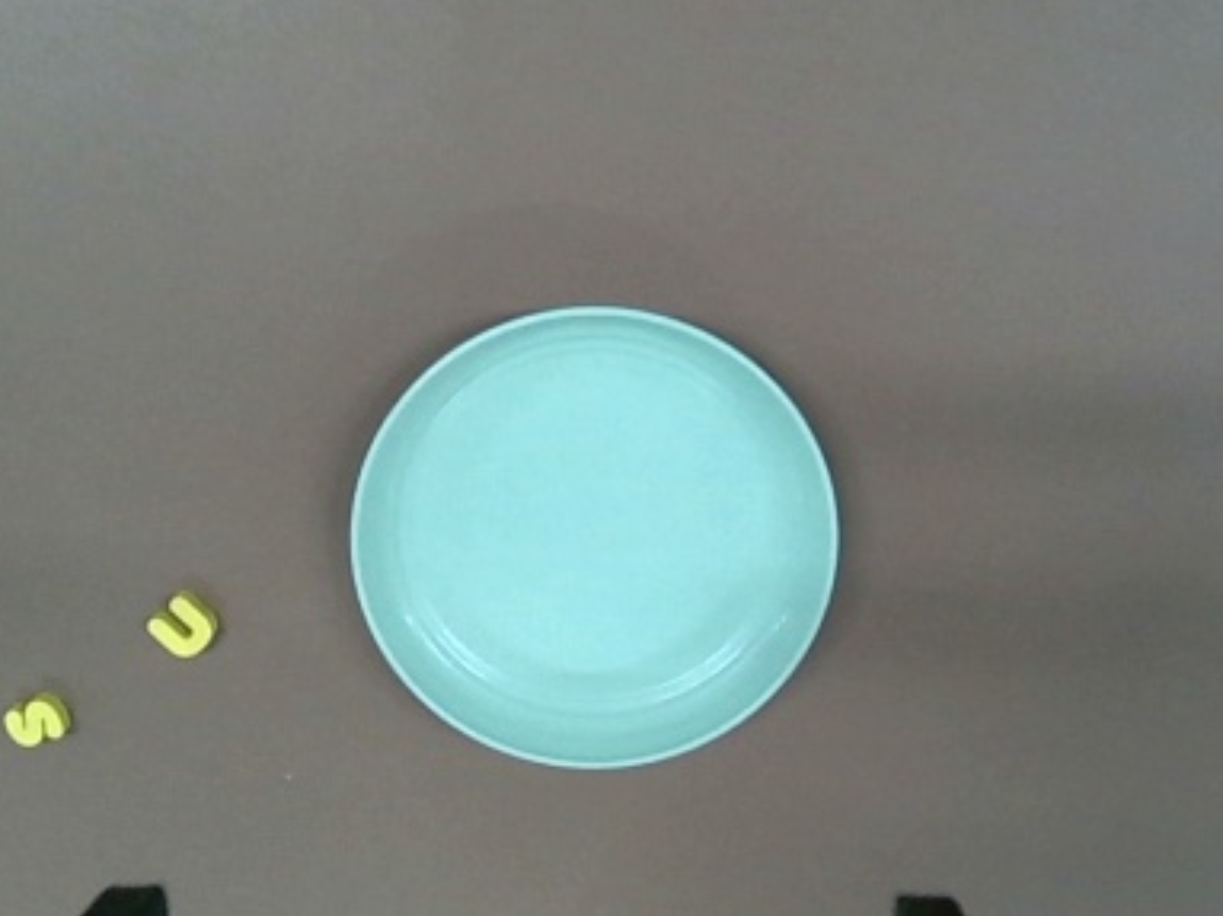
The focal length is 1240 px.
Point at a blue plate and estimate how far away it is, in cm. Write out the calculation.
Position in the image: (592, 502)
Opposite edges: (352, 539), (838, 539)
Apparent size = 838 - 352 = 486 px
True size ≈ 19.7 cm
Depth = focal length * true size / apparent size = 1240 * 19.7 / 486 = 50.3 cm
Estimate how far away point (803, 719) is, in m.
0.551
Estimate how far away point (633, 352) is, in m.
0.498
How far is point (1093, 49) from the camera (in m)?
0.473
